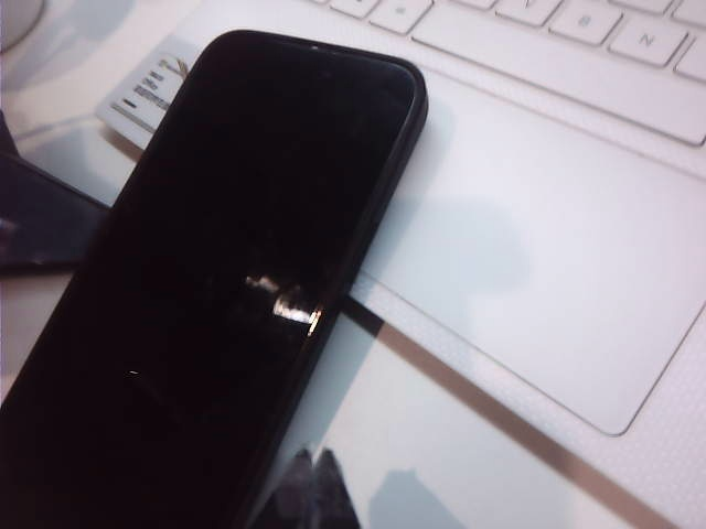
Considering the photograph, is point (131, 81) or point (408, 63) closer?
point (408, 63)

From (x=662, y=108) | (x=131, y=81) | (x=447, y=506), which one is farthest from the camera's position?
(x=131, y=81)

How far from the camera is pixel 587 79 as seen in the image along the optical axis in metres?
0.15

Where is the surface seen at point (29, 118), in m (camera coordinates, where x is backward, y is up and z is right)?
(-0.216, 0.062, -0.142)

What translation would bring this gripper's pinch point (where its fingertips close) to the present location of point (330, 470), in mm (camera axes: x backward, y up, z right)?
(8, 1, 4)

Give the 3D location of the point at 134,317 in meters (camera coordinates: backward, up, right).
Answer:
(-0.138, -0.015, -0.062)

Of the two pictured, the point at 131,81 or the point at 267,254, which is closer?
the point at 267,254

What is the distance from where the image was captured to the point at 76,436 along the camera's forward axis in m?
0.13

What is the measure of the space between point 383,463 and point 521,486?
3.2 centimetres

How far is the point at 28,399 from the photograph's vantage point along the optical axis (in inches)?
5.43

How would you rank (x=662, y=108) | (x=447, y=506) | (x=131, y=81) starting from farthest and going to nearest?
(x=131, y=81) > (x=662, y=108) > (x=447, y=506)

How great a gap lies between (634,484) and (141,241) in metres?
0.14

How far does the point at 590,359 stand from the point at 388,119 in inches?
3.16

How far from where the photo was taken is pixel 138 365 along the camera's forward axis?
0.13m

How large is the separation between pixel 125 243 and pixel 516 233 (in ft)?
0.37

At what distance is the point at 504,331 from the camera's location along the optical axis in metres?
0.12

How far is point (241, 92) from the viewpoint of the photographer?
159mm

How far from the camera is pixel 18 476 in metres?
0.13

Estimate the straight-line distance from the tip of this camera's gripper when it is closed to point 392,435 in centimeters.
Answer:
3.4

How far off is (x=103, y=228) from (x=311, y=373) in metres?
0.08

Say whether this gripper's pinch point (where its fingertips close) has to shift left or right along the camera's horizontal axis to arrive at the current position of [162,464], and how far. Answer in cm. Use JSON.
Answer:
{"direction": "left", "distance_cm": 3.9}

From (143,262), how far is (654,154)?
14.3cm

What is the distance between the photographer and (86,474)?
0.13 metres

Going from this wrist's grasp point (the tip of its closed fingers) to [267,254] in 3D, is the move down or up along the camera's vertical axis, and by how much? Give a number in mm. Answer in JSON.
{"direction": "up", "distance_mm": 40}

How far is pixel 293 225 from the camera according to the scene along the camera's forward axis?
0.14m

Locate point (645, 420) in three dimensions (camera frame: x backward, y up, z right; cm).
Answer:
(-10.9, -3.4, 6.2)
